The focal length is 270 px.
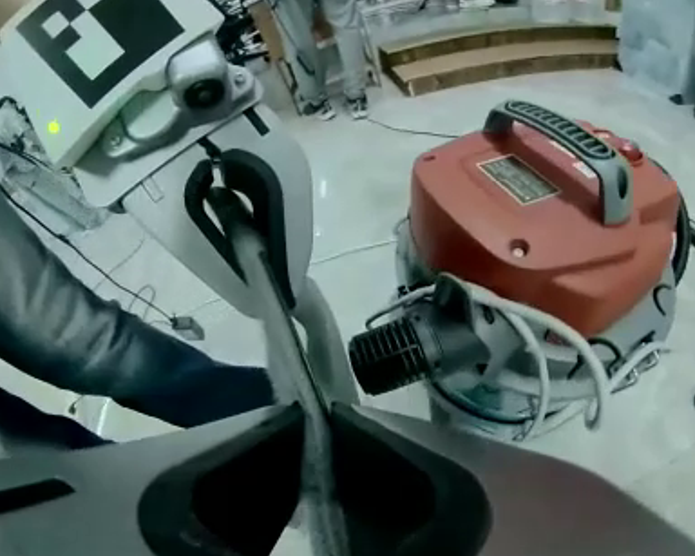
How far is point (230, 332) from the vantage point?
0.779 meters

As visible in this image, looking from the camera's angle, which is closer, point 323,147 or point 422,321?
point 422,321

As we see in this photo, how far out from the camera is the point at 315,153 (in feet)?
4.147

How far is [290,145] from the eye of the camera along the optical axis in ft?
0.434

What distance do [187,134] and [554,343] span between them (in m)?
0.275

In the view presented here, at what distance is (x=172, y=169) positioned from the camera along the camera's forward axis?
0.363 ft

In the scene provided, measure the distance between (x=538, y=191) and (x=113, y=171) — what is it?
26.8cm

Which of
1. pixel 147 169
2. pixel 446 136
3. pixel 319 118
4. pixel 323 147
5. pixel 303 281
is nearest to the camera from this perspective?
pixel 147 169

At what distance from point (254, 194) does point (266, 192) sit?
0.052 feet

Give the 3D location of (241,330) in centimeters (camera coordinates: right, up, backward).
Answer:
(-31.5, -15.9, -77.1)

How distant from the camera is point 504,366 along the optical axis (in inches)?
8.03

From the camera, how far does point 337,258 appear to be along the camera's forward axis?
85.9 centimetres

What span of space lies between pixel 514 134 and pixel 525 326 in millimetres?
184

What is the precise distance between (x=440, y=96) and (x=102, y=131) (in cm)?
159.6

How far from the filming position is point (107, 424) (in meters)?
0.694

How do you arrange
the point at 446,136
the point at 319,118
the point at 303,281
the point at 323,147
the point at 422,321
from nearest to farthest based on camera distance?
1. the point at 303,281
2. the point at 422,321
3. the point at 446,136
4. the point at 323,147
5. the point at 319,118

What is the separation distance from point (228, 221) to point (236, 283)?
0.125ft

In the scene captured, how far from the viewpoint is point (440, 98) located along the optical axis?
124.4cm

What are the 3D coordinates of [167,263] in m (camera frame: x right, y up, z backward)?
(-0.819, 0.064, -1.088)

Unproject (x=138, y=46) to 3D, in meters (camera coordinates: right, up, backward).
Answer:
(-0.085, 0.097, -0.073)

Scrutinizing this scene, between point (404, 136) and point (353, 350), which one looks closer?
point (353, 350)

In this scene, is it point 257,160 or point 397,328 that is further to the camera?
point 397,328

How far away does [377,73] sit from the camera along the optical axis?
5.187 ft
